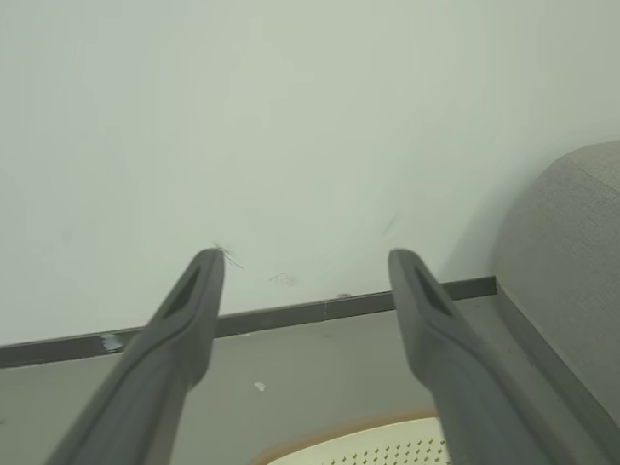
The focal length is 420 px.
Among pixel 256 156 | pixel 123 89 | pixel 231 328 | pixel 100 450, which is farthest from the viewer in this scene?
pixel 231 328

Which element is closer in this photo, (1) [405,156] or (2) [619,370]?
(2) [619,370]

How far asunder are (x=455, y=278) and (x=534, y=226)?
20.3 cm

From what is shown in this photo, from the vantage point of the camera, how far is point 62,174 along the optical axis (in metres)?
0.48

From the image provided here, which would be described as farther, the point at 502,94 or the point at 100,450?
the point at 502,94

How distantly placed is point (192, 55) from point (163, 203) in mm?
191

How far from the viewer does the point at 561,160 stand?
0.54 meters

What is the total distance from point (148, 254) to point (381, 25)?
1.362ft

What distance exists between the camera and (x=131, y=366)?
0.250 ft

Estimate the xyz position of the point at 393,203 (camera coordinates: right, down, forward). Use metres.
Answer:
(0.120, -0.043, 0.600)

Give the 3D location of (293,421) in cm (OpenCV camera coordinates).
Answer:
(-2.1, 24.8, 56.4)

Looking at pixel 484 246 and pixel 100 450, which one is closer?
pixel 100 450

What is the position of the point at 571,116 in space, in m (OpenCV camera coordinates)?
(0.363, -0.161, 0.559)

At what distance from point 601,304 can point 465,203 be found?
227 mm

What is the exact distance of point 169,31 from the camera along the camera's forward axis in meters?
0.41

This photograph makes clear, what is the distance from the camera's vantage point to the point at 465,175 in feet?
1.94

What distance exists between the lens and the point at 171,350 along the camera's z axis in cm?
8.1

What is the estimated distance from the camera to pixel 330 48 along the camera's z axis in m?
0.45

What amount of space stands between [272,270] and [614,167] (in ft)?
1.52

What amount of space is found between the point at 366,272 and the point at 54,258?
0.44 meters

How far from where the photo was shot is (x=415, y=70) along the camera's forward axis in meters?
0.48

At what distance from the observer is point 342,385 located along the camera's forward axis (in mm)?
609

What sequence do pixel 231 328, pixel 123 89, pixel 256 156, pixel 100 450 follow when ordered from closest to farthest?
pixel 100 450, pixel 123 89, pixel 256 156, pixel 231 328
